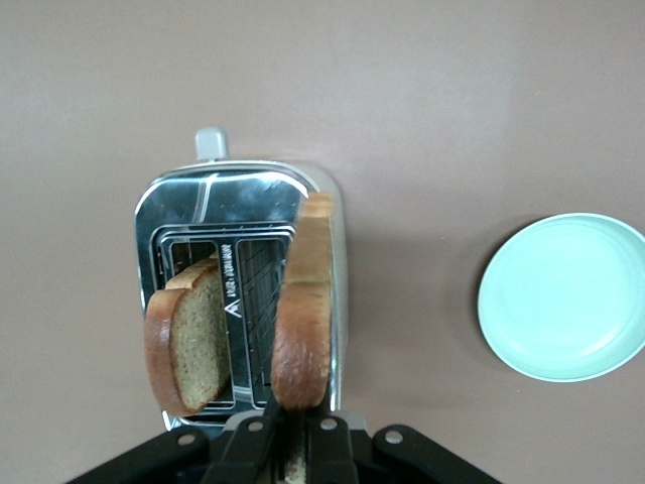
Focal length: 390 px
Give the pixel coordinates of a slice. (302, 303)
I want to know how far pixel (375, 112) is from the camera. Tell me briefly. From where the picture was taken, pixel (375, 112) is about 17.1 inches away.
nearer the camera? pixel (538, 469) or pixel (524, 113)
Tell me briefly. Checking pixel (538, 469) against pixel (524, 113), the one with less depth is pixel (524, 113).
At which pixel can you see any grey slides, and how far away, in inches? I can't spot any grey slides.
